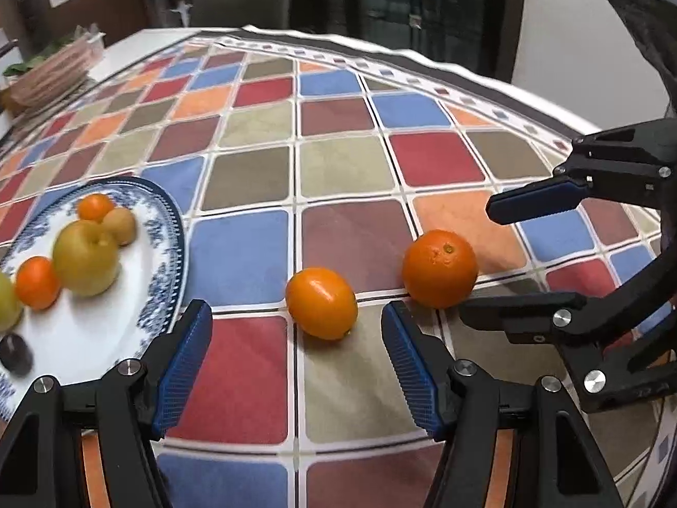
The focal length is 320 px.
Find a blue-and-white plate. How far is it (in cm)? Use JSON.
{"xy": [169, 287], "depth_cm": 16.7}
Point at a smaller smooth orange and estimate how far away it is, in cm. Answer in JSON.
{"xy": [322, 303], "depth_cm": 13.6}
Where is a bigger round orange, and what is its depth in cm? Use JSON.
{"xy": [440, 269], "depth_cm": 13.4}
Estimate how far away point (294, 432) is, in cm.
12.2
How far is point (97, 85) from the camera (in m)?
0.51
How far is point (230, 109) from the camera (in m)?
0.32
